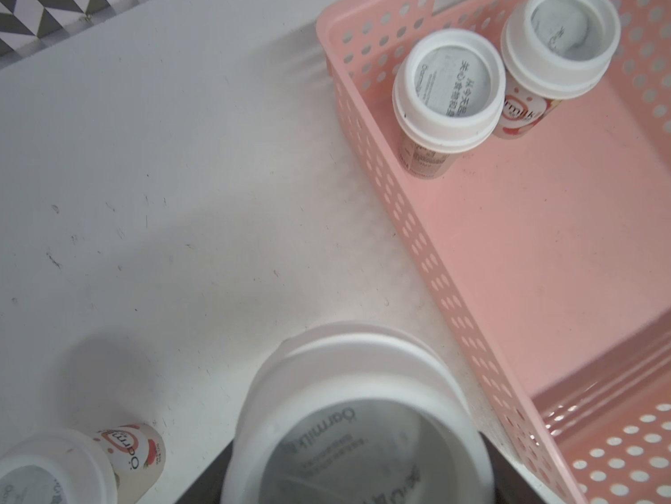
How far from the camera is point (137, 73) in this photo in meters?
0.292

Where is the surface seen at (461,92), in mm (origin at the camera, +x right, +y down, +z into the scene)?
(82, -97, 198)

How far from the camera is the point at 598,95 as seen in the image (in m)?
0.278

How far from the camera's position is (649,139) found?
266 millimetres

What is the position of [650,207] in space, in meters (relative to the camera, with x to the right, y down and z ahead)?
(0.274, -0.037, 0.255)

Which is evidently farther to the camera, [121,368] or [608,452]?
[121,368]

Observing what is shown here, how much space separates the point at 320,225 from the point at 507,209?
0.160 metres

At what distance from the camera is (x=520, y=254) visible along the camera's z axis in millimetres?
248

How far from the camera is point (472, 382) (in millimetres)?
226

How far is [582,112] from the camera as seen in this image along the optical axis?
10.83 inches

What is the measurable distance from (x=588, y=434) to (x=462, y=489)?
22.6 centimetres

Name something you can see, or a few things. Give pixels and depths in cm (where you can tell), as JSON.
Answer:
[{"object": "lid", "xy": [348, 353]}, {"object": "perforated wall", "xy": [414, 242]}, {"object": "basket", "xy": [587, 270], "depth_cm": 24.4}]

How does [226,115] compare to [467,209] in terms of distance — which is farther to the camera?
[226,115]

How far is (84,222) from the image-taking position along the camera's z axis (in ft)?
0.863

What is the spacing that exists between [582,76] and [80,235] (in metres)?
0.396

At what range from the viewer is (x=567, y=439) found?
8.51 inches

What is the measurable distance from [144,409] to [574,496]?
0.927 feet

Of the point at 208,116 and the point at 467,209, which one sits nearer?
the point at 467,209
